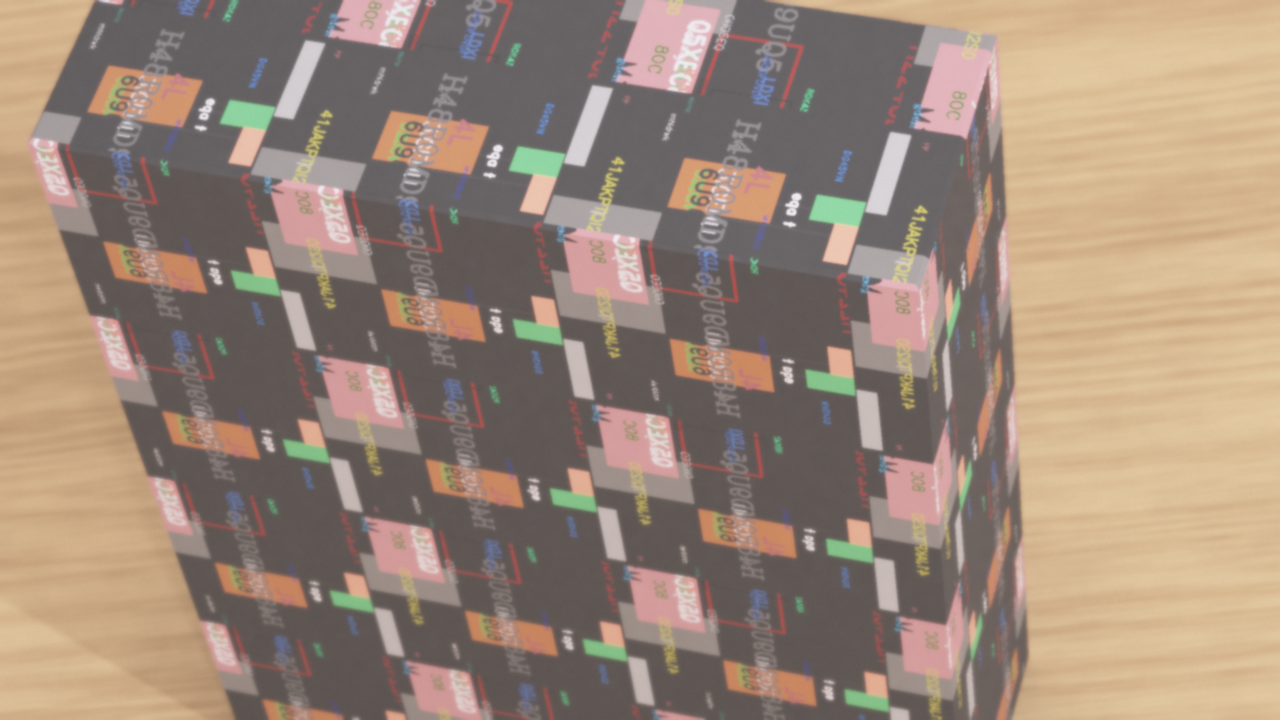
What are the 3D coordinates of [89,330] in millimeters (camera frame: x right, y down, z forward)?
(-126, -7, 924)

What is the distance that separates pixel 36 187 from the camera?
0.95m

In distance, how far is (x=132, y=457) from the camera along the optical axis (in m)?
0.90

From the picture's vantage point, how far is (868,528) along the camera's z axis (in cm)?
71.8

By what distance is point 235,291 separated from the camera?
2.339ft

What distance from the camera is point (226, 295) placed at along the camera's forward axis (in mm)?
715

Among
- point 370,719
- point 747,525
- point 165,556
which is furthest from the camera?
point 165,556

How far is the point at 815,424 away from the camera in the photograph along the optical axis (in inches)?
27.37

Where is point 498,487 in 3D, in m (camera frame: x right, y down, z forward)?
(-0.026, 0.023, 0.742)

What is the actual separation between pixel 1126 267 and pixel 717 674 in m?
0.18

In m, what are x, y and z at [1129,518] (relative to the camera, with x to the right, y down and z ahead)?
(0.105, 0.034, 0.865)

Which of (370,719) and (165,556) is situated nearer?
(370,719)

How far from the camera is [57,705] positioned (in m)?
0.87

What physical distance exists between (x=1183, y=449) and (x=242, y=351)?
0.24 m

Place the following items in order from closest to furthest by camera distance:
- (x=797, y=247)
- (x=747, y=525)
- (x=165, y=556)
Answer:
(x=797, y=247) → (x=747, y=525) → (x=165, y=556)

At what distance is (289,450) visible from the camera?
75.2cm

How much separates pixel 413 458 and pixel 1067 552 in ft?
0.59

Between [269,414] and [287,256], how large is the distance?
53mm

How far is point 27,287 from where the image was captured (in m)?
0.93

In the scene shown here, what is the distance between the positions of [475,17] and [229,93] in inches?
1.75

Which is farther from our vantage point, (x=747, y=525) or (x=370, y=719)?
(x=370, y=719)

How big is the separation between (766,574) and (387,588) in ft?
0.28
